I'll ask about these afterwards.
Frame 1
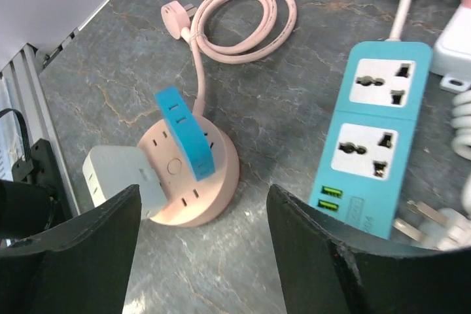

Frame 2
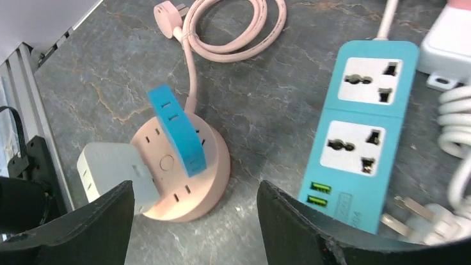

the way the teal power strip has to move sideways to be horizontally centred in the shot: left.
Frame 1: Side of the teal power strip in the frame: right.
